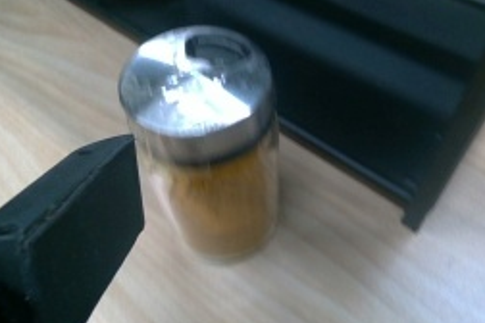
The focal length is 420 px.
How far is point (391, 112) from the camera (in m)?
0.25
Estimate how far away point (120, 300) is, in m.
0.19
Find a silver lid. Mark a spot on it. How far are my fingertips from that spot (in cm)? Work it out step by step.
Where the fingertips would meet: pixel (325, 143), depth ≈ 11.2 cm
Silver lid: pixel (197, 100), depth ≈ 14.2 cm
Forward = object depth − fingertip depth = 14.2 − 11.2 = 3.0 cm
Right of the fingertips ≈ -4.1 cm
Down from the fingertips ≈ -1.3 cm
Distance = √(forward² + right² + down²) = √(3.0² + (-4.1)² + (-1.3)²) = 5.2 cm
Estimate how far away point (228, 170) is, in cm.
15.0
